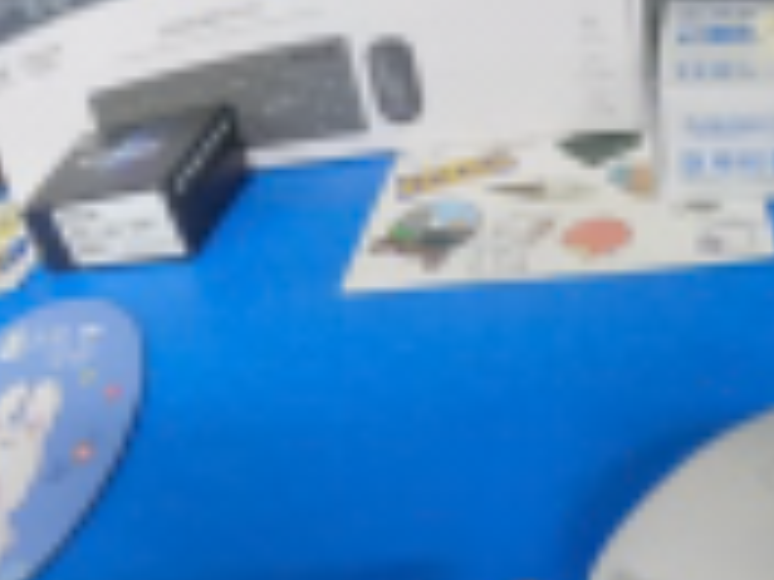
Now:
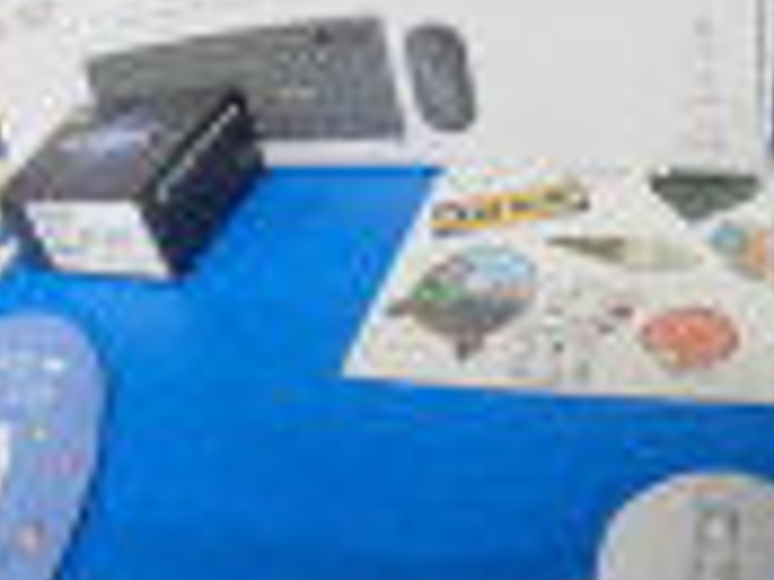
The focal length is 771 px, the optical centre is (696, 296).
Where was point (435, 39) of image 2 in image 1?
[388, 51]
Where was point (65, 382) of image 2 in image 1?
[106, 339]
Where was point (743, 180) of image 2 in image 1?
[629, 134]
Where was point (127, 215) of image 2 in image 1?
[151, 204]
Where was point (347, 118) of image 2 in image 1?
[320, 120]
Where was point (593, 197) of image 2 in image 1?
[517, 159]
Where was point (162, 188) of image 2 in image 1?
[179, 181]
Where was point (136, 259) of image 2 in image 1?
[156, 241]
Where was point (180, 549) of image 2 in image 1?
[223, 427]
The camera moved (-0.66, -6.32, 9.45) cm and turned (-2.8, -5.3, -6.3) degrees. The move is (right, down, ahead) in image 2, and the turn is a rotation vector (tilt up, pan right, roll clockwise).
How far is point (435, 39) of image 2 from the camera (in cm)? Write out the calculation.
In image 1: (388, 51)
Lens distortion: too large to triangulate
Depth by eye ≈ 30.4 cm
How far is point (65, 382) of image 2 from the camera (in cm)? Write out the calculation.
In image 1: (106, 339)
Lens distortion: too large to triangulate
Depth by eye ≈ 24.7 cm
